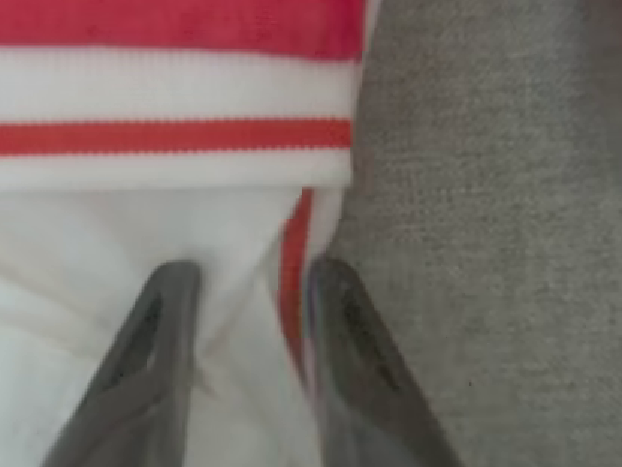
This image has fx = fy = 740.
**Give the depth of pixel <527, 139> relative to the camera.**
9.8cm

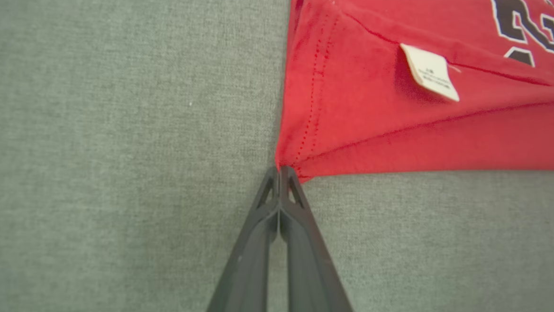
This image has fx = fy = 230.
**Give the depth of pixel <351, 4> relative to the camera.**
12.0cm

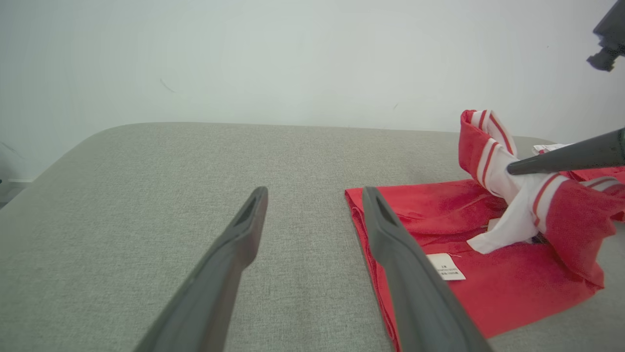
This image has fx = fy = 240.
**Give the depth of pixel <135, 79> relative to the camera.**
52.8cm

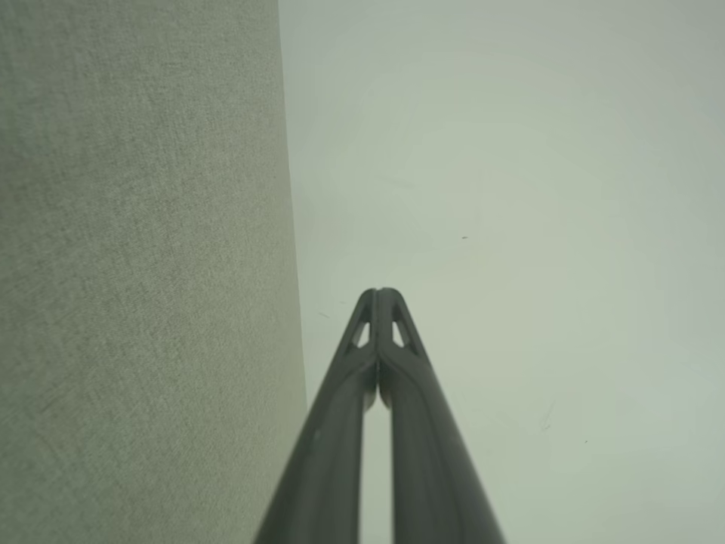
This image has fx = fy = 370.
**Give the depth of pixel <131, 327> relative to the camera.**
15.8cm

